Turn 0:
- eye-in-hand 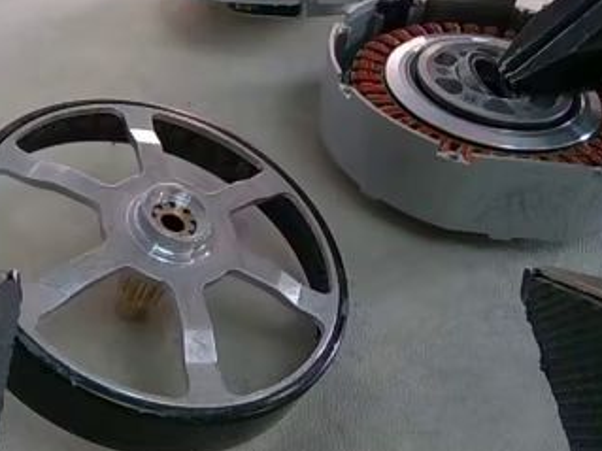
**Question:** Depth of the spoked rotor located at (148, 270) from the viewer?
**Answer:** roughly 13.8 cm

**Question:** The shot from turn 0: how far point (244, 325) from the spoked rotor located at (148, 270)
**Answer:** roughly 3.6 cm

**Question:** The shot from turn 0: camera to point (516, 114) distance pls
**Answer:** roughly 20.4 cm

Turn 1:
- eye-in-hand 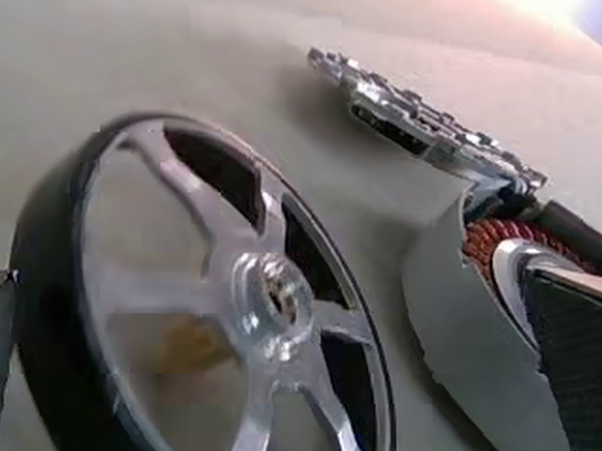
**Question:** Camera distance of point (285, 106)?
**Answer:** roughly 25.3 cm

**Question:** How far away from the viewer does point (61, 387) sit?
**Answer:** roughly 10.1 cm

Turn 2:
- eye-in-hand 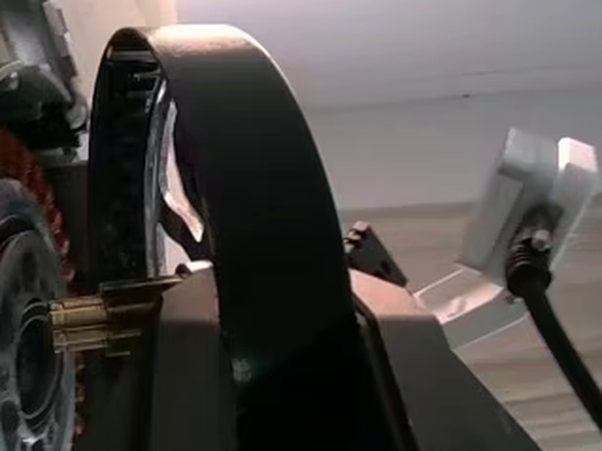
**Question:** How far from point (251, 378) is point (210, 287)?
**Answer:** roughly 1.5 cm

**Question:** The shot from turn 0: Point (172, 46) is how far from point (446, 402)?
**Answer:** roughly 15.4 cm

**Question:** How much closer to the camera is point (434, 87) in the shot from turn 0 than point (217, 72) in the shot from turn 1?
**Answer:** 3.2 cm

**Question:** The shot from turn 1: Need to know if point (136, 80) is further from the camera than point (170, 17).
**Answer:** no

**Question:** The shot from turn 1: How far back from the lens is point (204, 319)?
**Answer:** roughly 12.2 cm

